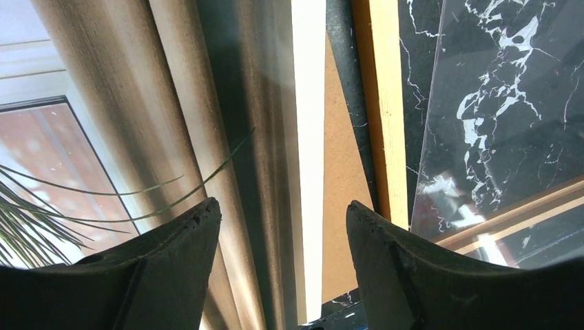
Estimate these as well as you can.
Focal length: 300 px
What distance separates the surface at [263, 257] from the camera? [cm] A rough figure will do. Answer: It's about 25 cm away.
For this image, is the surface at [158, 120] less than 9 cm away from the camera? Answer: no
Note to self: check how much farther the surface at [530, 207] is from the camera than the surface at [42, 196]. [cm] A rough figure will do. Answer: About 15 cm further away.
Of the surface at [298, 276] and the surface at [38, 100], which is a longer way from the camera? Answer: The surface at [298, 276] is the farther one.
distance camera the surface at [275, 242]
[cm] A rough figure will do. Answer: Somewhere near 24 cm.
